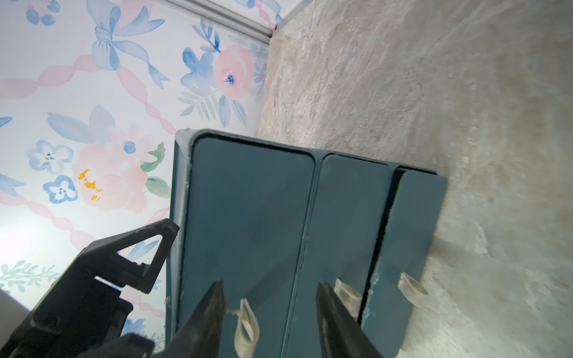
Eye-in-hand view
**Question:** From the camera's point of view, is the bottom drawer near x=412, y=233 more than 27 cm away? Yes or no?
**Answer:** no

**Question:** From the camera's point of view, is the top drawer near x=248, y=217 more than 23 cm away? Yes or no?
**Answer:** no

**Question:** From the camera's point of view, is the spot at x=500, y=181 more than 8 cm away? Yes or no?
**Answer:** yes

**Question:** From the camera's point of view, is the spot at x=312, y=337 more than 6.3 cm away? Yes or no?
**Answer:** yes

